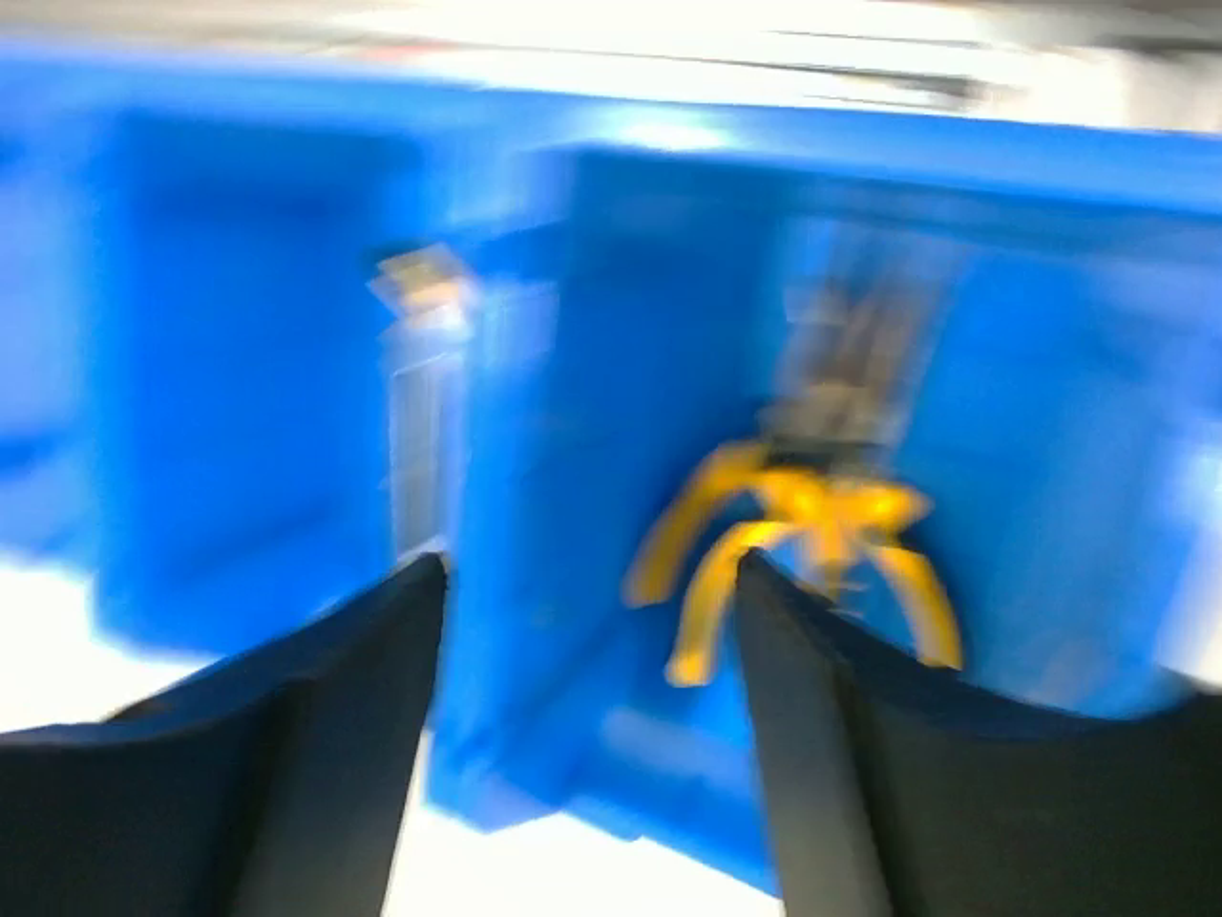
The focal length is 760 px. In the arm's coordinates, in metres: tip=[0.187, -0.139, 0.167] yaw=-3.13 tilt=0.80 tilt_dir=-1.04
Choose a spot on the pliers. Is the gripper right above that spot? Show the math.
Pliers: at (812, 535)
Where the gripper would land: (778, 445)
Error right in the picture ≈ 0.014 m
Error up in the picture ≈ -0.031 m
Picture right, in the arm's axes = (cos(yaw), sin(yaw)) = (cos(-3.13), sin(-3.13)) = (-1.000, -0.012)
Picture up, in the arm's axes = (-sin(yaw), cos(yaw)) = (0.012, -1.000)
Move = error right × picture right + error up × picture up = 0.014 × (-1.000, -0.012) + (-0.031) × (0.012, -1.000) = (-0.014, 0.031) m
Goal = tip + move = (0.187, -0.139) + (-0.014, 0.031) = (0.173, -0.108) m
Distance to move = √((-0.014)² + 0.031²) = 0.034 m
Lined up (within 0.02 m)? 0.034 ≥ 0.02, so no
